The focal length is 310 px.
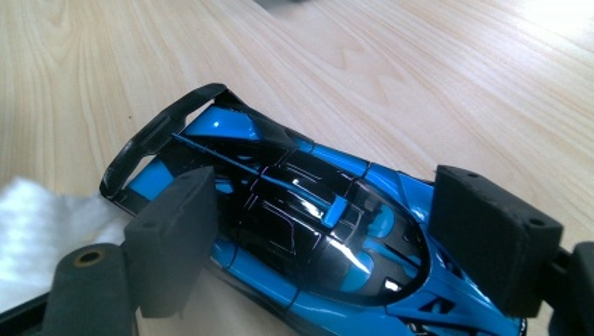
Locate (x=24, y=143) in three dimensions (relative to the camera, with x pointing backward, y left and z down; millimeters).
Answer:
(-179, 161, -14)

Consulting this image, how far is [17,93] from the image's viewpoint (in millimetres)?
212

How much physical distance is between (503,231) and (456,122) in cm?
10.8

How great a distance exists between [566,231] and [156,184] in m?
0.161

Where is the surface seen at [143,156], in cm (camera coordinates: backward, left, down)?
(-12.2, 6.1, -0.5)

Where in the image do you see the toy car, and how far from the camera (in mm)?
[301, 224], 97 mm

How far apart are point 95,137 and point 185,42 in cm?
10.1

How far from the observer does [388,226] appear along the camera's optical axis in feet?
0.333

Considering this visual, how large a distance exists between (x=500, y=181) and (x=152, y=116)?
0.618ft

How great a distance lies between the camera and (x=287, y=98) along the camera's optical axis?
0.182 m

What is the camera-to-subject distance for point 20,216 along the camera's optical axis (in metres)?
0.141

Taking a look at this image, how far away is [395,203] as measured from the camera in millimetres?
107

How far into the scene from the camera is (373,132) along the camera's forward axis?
16.0cm

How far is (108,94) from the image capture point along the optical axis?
0.660 feet

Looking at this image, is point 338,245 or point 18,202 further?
point 18,202

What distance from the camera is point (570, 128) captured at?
0.492 ft

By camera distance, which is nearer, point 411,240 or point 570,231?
point 411,240

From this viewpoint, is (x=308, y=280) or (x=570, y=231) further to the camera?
(x=570, y=231)
